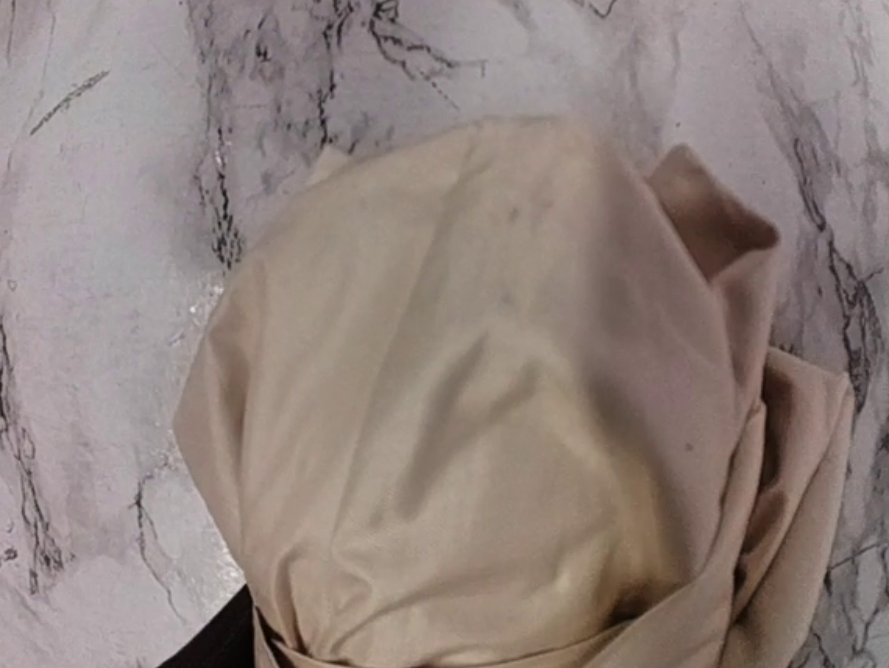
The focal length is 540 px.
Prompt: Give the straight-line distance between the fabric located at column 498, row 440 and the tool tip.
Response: Approximately 48 millimeters.

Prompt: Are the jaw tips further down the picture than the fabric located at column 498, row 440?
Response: Yes.

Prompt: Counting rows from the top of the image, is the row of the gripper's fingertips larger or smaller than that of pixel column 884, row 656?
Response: Smaller.

